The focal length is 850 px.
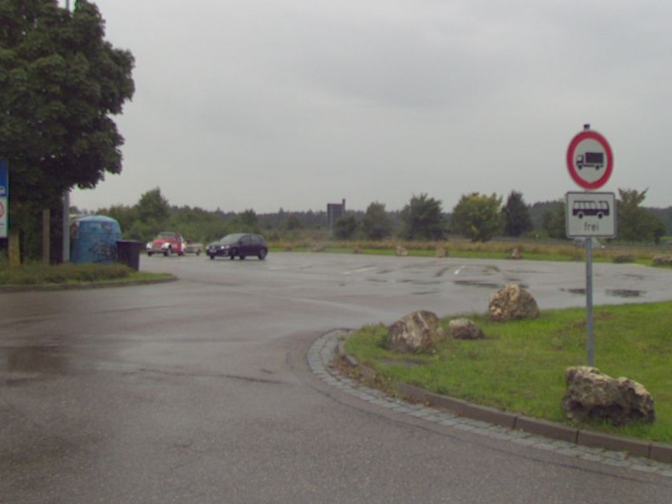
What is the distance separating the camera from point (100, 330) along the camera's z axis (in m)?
12.2

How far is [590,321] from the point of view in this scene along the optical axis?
39.9 feet

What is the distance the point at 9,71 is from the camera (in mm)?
19206

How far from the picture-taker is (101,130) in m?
20.2

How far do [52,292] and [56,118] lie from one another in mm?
3838

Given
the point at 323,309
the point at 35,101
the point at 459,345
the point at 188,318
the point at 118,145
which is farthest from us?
the point at 118,145

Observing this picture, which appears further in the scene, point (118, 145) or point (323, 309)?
point (118, 145)

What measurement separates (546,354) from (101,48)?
14146 mm

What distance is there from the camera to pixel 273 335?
37.3 feet

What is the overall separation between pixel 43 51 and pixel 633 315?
14.2 meters

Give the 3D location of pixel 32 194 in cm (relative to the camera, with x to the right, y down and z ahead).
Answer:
(-720, -131, 1992)

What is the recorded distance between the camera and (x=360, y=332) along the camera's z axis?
11617 mm

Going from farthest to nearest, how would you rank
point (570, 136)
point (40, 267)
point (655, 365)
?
1. point (40, 267)
2. point (655, 365)
3. point (570, 136)

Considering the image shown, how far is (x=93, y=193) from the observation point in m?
21.3

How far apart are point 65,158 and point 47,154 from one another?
88 cm

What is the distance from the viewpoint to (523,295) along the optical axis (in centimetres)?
1244

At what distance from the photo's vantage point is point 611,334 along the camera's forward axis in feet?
36.9

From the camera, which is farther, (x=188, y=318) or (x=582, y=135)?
(x=188, y=318)

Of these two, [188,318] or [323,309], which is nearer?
[188,318]

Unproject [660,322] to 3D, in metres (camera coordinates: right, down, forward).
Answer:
(4.45, 0.93, 11.89)

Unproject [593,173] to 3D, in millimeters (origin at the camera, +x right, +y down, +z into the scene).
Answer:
(2548, -765, 8475)

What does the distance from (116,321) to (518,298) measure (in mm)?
6165

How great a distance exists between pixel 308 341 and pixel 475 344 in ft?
6.84
